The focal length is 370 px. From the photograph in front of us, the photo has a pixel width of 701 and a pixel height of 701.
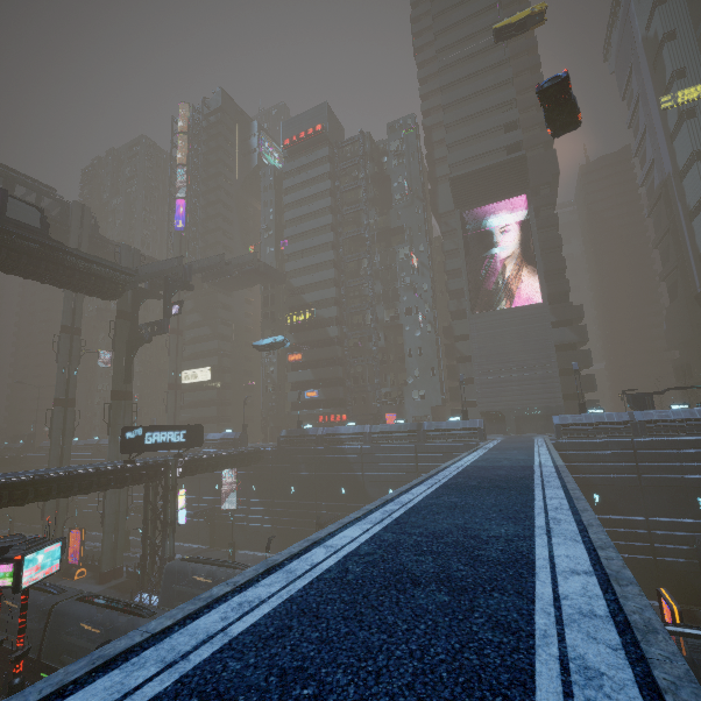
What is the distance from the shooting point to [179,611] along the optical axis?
4.29 meters

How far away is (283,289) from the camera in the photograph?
64102mm

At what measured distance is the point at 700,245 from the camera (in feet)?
160

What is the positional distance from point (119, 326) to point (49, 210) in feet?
69.1

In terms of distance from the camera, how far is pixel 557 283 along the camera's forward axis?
4701 centimetres

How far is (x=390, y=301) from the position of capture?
54985 millimetres

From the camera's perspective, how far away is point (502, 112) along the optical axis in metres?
47.6

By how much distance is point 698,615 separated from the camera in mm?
25642

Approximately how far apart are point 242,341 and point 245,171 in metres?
35.2

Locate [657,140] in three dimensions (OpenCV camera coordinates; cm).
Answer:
(4674, -3202, 5745)

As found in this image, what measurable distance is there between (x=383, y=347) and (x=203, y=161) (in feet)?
186

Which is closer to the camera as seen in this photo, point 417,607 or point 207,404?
point 417,607

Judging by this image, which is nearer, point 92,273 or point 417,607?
point 417,607

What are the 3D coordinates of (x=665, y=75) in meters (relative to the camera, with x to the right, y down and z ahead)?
(43.38, -37.94, 52.09)

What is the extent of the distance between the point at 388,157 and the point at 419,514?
200 ft

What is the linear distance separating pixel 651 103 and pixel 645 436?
188ft

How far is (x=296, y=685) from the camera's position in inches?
118

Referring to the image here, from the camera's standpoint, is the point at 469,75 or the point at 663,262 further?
the point at 663,262

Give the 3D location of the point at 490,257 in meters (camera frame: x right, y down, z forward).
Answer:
(25.04, -16.53, 66.92)

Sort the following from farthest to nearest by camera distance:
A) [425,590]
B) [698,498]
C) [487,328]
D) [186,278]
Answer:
[487,328] → [186,278] → [698,498] → [425,590]

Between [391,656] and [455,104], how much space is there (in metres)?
60.8

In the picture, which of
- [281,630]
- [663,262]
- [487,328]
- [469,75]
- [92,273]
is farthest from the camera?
[663,262]

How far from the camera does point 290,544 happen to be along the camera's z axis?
138 ft
